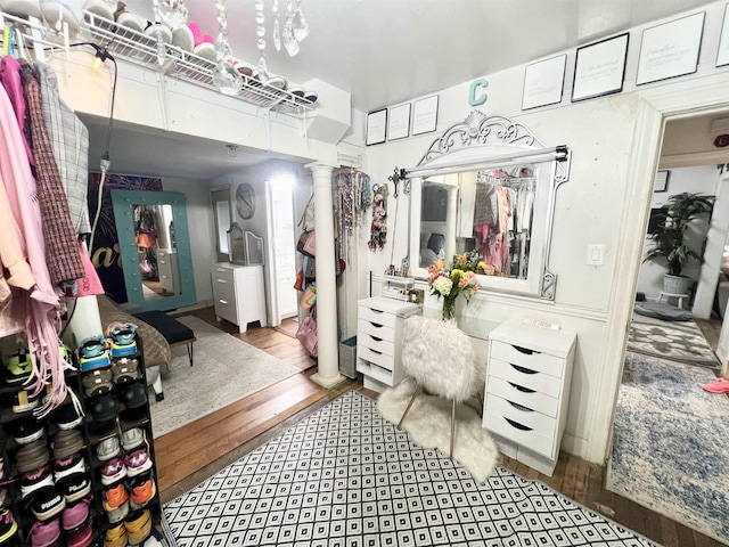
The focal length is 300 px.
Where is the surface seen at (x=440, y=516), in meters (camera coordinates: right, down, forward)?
(0.36, 1.17, 1.44)

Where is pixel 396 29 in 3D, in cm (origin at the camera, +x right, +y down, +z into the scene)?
(16, -121, 148)

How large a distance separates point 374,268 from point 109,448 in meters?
2.07

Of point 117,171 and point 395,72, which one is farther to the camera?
point 117,171

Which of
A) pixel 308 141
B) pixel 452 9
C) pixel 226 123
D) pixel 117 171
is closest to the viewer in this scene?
pixel 452 9

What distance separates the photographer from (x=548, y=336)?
5.68 feet

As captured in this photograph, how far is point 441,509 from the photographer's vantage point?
58.0 inches

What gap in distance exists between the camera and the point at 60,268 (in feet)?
2.89

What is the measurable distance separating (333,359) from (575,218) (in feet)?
6.78

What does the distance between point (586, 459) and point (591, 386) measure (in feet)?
1.51

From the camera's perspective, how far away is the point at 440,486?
160 cm

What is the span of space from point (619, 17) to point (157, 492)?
3.07m

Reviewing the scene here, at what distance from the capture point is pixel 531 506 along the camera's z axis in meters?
1.50

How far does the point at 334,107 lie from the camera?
2.09 m

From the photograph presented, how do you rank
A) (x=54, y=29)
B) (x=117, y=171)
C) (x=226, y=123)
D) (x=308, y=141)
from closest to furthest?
(x=54, y=29), (x=226, y=123), (x=308, y=141), (x=117, y=171)

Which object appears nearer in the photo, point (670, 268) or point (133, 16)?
point (133, 16)

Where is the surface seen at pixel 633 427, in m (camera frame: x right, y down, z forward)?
(1.89, 1.09, 2.10)

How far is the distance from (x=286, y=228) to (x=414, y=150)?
2.49 m

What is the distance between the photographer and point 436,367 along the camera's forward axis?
1761 millimetres

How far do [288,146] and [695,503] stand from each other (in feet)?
10.1

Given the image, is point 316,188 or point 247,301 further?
point 247,301

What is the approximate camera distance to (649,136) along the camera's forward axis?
58.5 inches

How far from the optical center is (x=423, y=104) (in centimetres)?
223
